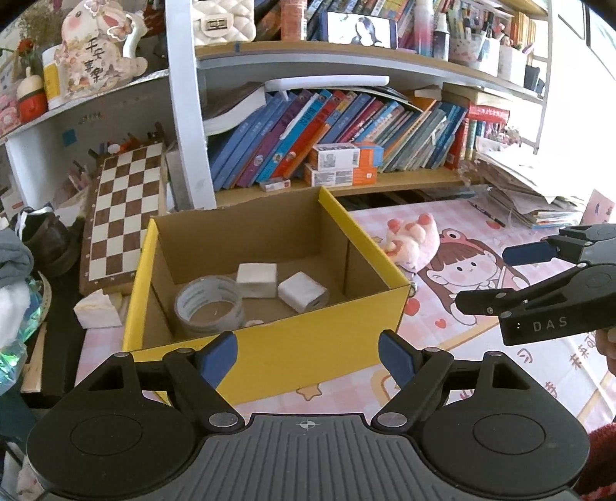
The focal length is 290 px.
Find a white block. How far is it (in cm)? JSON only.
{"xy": [255, 279], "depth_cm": 37.0}
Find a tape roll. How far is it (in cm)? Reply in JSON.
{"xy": [204, 291], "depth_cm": 35.9}
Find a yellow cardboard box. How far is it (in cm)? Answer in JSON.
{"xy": [302, 230], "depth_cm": 41.8}
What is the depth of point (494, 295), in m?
0.160
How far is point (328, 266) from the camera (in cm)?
42.5
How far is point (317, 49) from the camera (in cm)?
37.7
